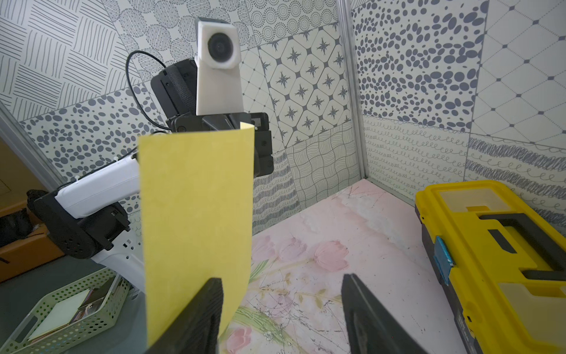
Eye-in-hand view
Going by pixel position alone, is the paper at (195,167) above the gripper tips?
yes

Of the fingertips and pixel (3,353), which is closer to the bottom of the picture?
pixel (3,353)

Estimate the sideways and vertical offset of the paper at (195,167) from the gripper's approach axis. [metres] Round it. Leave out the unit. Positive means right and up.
(-0.04, 0.05)

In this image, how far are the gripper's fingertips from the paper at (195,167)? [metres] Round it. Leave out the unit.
0.06

